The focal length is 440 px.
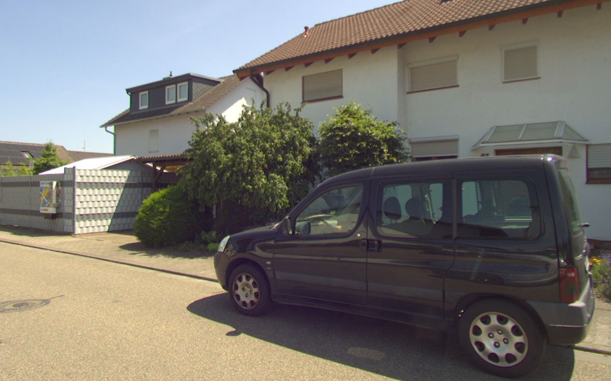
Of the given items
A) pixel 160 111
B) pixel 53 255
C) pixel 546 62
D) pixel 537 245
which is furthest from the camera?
pixel 160 111

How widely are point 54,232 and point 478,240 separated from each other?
13893 mm

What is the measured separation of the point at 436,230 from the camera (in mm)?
4004

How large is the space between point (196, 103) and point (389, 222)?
22664 millimetres

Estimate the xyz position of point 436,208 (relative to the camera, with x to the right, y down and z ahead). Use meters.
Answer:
(1.16, 0.16, 4.11)

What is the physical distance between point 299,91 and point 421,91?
3.79 metres

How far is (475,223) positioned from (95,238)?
12.1m

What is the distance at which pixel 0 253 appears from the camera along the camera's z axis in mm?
9961

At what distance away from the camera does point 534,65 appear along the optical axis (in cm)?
1146

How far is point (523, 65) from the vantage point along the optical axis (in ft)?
38.2

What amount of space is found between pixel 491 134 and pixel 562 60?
222 centimetres

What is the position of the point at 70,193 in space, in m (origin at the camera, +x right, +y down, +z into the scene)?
(-7.42, 0.11, 13.17)

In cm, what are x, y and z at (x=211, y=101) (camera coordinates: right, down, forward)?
(-532, -494, 2444)

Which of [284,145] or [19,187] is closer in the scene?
[284,145]

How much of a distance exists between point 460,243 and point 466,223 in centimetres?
18

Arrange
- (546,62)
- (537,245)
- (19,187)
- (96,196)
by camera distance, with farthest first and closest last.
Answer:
(19,187) → (96,196) → (546,62) → (537,245)

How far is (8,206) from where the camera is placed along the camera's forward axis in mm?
15778

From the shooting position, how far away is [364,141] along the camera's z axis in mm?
10280

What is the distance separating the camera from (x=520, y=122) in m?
11.6

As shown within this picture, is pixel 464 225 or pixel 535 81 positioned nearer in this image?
pixel 464 225

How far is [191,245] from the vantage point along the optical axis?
10202mm

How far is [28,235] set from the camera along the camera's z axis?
1354 cm

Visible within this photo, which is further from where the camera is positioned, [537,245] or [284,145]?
[284,145]
